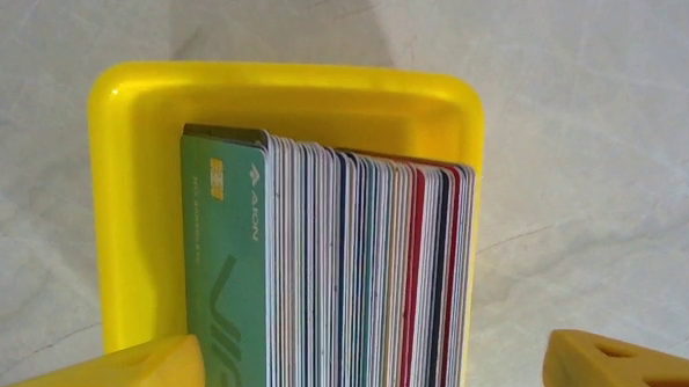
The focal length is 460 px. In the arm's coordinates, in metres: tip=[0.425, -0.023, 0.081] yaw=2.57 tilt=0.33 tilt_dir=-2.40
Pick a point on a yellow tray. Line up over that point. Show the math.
Yellow tray: pixel (279, 93)
Where the gripper would land: (366, 325)
Gap right in the image ≈ -0.019 m
Gap up in the image ≈ 0.056 m
Image right, in the arm's axes = (cos(yaw), sin(yaw)) = (cos(2.57), sin(2.57)) = (-0.841, 0.541)
Image up, in the arm's axes = (-sin(yaw), cos(yaw)) = (-0.541, -0.841)
Move = gap right · image right + gap up · image up = -0.019 · (-0.841, 0.541) + 0.056 · (-0.541, -0.841) = (-0.014, -0.057) m
Target = tip + move = (0.425, -0.023) + (-0.014, -0.057) = (0.411, -0.080) m
Distance to move = √((-0.014)² + (-0.057)²) = 0.059 m
Already lined up (within 0.02 m)? 0.059 ≥ 0.02, so no
